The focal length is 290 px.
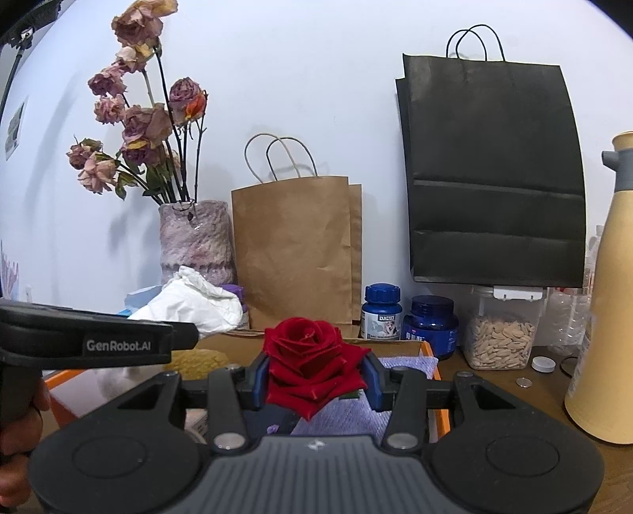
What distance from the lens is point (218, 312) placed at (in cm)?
20.6

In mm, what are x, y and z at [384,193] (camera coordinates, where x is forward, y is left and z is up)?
(446, -107, 148)

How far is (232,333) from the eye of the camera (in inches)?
13.92

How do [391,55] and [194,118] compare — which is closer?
[194,118]

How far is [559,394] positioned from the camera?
25.7 cm

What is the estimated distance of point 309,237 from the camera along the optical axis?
0.415m

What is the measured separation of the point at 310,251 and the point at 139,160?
0.295 m

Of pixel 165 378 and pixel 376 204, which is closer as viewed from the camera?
pixel 165 378

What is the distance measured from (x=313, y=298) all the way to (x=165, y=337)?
0.995 ft

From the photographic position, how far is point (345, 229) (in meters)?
0.412

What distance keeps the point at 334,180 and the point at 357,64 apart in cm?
24.1

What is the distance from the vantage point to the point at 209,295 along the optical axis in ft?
0.694

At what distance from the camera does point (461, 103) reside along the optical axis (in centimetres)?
29.7

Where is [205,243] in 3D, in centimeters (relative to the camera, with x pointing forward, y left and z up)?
(43.5, 17.6, 6.5)

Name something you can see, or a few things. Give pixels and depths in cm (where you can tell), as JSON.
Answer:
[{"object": "yellow thermos jug", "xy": [601, 316]}, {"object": "purple cloth", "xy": [408, 362]}, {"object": "wooden table", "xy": [542, 394], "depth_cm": 26.8}]

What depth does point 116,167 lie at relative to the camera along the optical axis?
37.9cm

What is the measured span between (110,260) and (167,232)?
1.310ft

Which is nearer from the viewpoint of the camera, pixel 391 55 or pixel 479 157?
pixel 479 157
